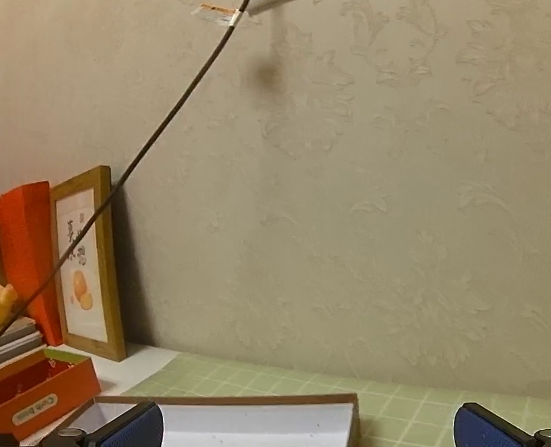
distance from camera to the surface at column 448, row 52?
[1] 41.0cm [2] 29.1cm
1
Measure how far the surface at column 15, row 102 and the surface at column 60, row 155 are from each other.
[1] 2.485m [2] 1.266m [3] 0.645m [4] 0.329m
4
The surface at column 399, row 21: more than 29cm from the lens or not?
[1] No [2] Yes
2
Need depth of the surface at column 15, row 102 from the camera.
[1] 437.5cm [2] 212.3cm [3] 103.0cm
3
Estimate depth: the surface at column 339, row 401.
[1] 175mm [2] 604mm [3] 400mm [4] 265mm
3
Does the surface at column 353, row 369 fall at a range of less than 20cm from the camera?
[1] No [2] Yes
1
